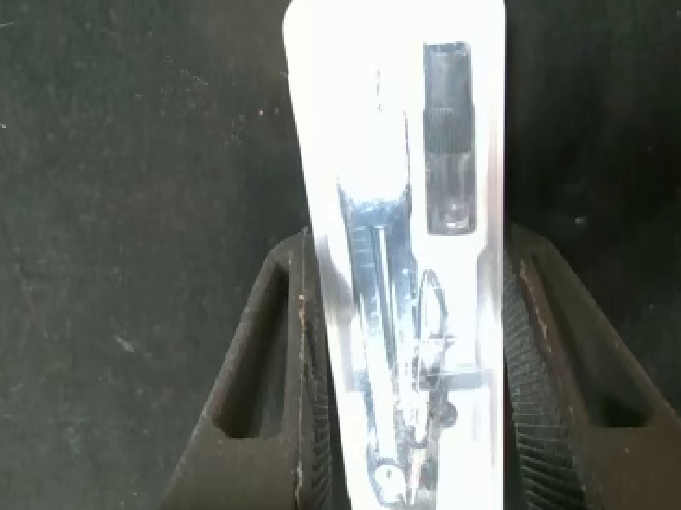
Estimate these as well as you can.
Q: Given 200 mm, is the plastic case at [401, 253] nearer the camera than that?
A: yes
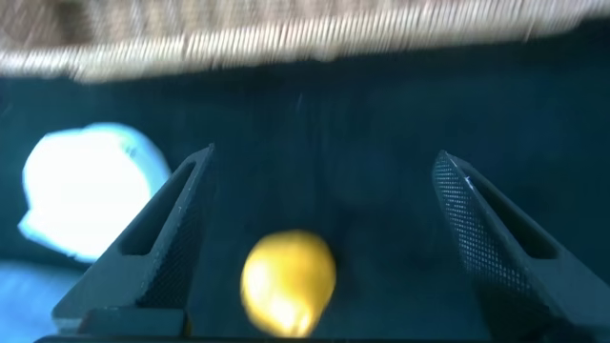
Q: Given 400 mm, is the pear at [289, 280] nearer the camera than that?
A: yes
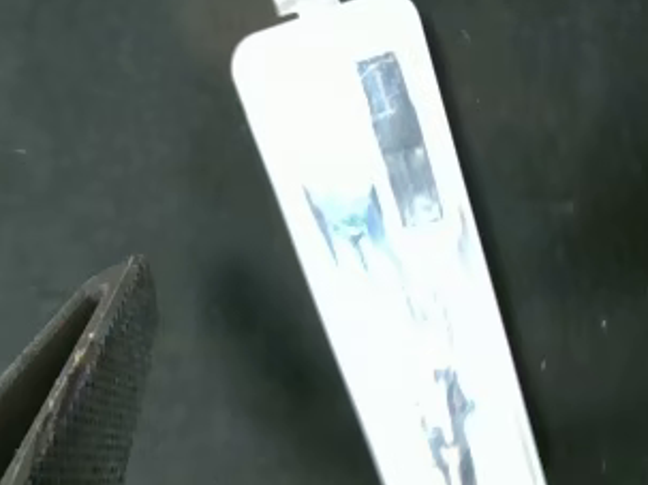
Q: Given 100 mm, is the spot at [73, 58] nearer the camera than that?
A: no
